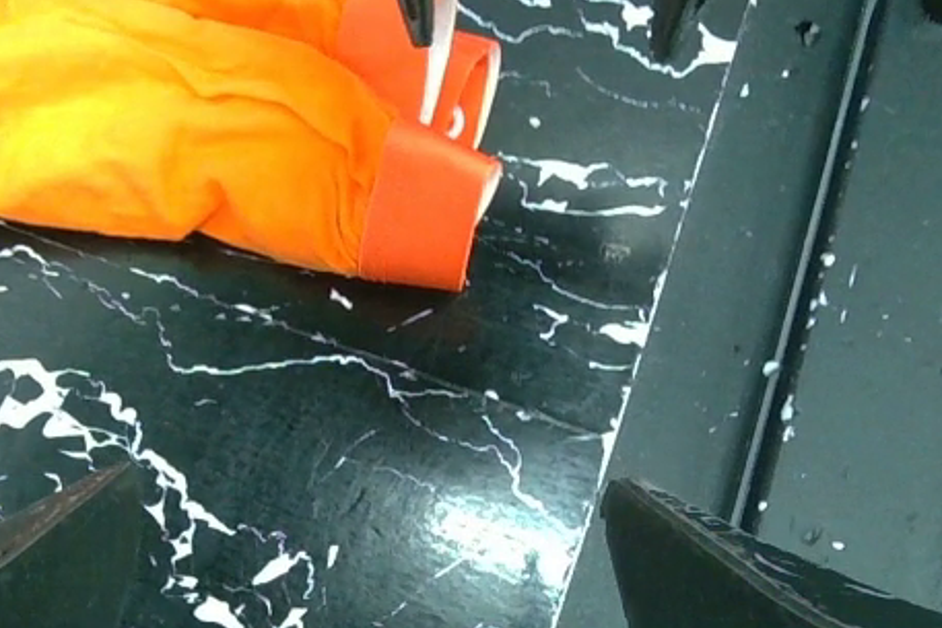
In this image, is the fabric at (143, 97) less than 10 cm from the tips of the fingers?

No.

